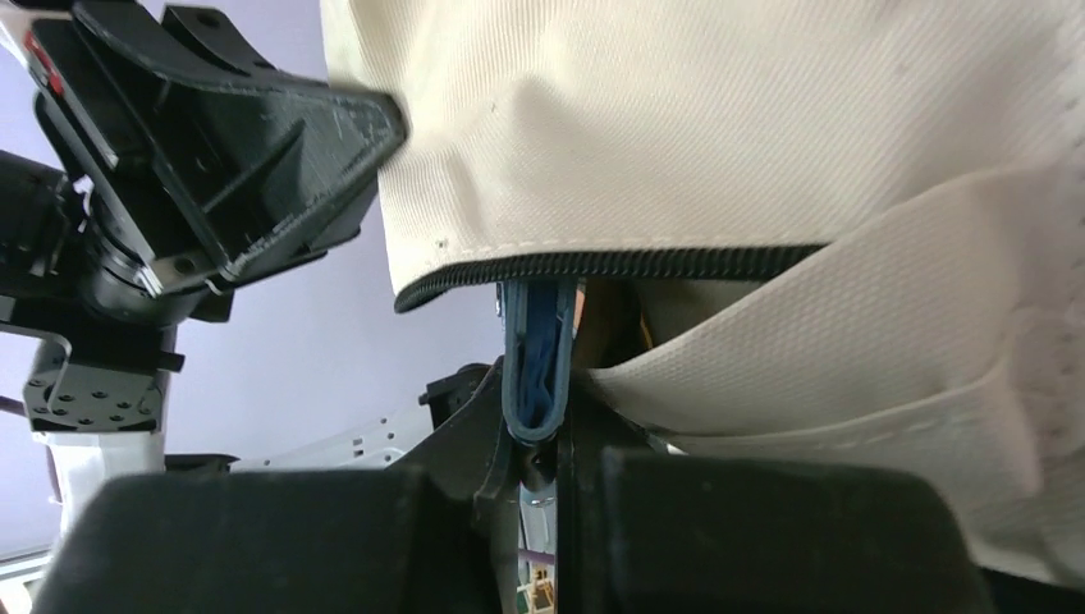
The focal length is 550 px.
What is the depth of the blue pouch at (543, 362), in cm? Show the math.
Actual span ≈ 1.3 cm
Edge pixels: (504, 362), (571, 362)
Span in the image = 571 - 504 = 67 px
Depth = focal length * actual span / span in the image = 550 * 1.3 / 67 = 10.7 cm
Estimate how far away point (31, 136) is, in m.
0.575
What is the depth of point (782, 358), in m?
0.093
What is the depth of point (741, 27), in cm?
10.4
